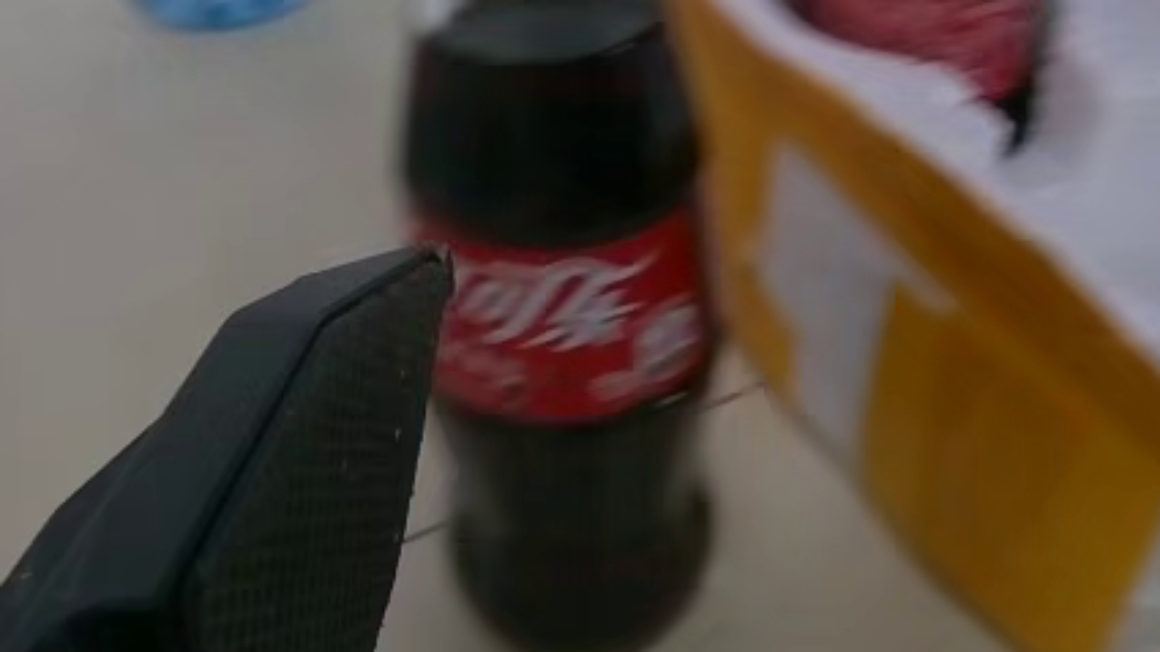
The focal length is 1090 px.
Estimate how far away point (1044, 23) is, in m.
0.232
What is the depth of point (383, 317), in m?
0.085
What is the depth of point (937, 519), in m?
0.222
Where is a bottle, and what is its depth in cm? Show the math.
Pixel: (547, 113)
Edge pixels: (406, 169), (697, 143)
Span in the image = √((697 - 406)² + (169 - 143)²) = 292 px
True span ≈ 4.3 cm
Distance = focal length × true span / span in the image = 1090 × 4.3 / 292 = 16.1 cm
